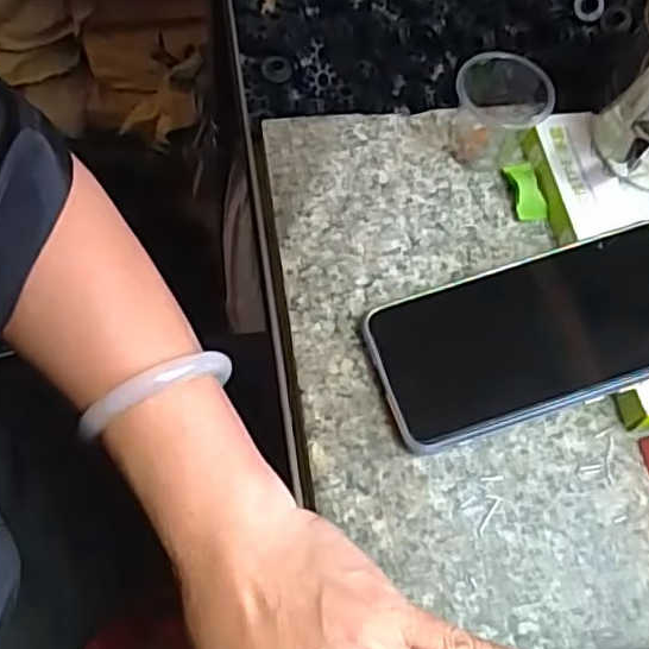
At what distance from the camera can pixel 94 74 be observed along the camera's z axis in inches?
48.97

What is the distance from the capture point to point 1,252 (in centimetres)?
29.1

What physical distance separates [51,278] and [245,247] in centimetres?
53.6

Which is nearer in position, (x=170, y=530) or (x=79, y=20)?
(x=170, y=530)

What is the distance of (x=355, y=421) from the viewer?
0.340m

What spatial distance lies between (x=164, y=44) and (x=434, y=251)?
99.5 cm

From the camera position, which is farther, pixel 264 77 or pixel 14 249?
pixel 264 77

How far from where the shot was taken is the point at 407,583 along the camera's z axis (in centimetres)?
31.1

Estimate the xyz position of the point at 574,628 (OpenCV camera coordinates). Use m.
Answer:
(0.104, 0.127, 0.310)

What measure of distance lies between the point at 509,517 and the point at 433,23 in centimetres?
29.4

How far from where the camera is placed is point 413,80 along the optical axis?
433 mm

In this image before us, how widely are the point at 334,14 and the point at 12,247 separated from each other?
0.867 ft

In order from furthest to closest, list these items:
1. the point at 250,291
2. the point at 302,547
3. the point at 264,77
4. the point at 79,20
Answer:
the point at 79,20
the point at 250,291
the point at 264,77
the point at 302,547

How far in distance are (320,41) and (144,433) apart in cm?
27.1

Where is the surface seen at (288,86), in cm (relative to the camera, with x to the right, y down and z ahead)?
(-2.2, -14.2, 43.4)

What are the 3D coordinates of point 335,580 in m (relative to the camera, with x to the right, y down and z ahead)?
(0.004, 0.098, 0.283)

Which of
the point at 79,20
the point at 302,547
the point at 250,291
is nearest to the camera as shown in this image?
the point at 302,547

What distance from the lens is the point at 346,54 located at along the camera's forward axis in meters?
0.433

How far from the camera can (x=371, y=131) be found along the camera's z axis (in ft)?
1.373

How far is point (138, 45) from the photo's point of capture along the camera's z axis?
1210 mm

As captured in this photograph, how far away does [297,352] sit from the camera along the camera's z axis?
1.160 feet

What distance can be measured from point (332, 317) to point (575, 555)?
0.153 meters

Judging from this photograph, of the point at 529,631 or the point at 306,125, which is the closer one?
the point at 529,631
